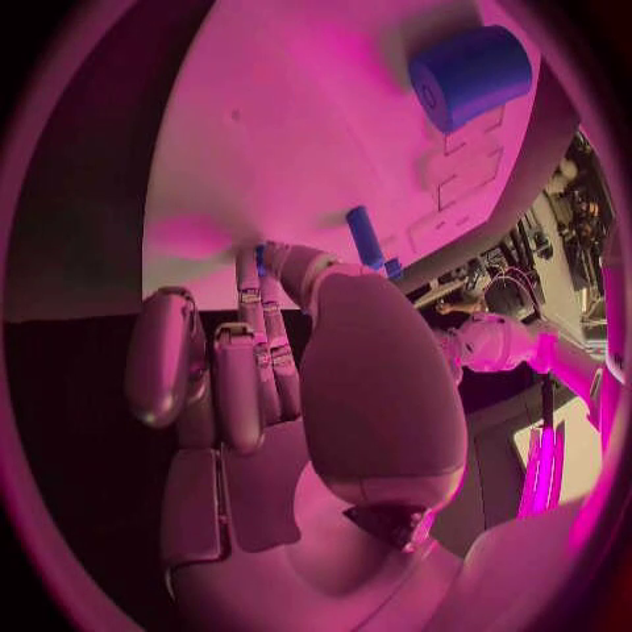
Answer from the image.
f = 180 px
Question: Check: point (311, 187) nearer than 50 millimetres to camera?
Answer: no

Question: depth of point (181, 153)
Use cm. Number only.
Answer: 5

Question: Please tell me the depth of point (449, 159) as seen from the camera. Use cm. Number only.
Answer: 8

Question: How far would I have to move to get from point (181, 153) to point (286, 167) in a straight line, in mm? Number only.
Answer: 56

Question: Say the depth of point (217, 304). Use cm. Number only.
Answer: 20

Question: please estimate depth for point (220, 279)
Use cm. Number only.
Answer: 16

